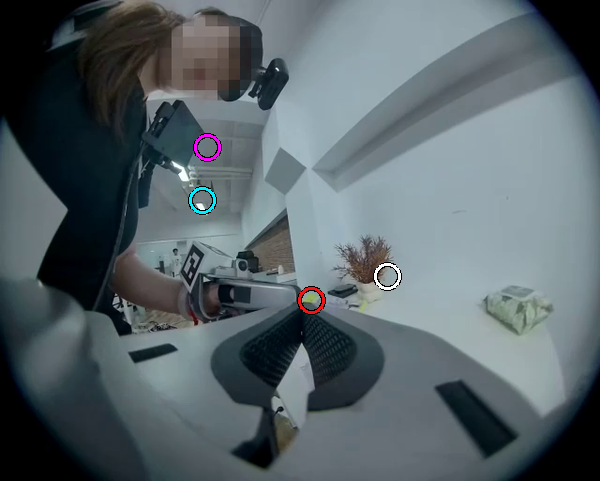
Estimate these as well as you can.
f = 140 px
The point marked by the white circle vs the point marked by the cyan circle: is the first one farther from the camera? No.
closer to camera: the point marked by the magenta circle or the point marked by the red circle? point marked by the red circle
